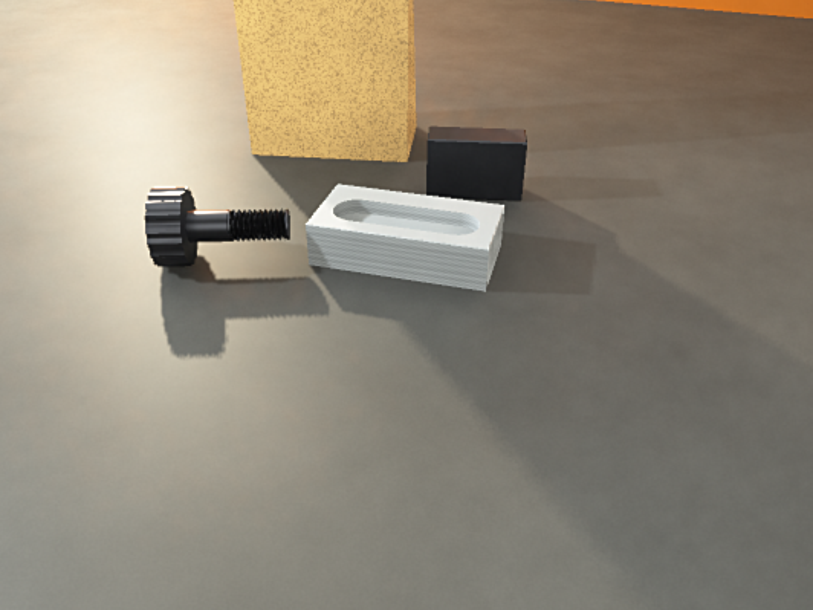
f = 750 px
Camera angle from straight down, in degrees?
55 degrees.
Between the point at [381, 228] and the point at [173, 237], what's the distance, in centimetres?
9.7 centimeters.
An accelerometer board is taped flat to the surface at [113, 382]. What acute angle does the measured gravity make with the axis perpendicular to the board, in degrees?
0 degrees.
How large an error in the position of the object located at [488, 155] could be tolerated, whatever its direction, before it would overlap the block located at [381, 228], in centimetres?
4.1 centimeters.
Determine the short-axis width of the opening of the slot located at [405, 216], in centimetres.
2.3 centimeters.
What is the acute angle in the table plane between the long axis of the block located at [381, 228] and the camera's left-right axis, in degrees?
15 degrees.
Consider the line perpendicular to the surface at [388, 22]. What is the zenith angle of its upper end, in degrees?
90 degrees.
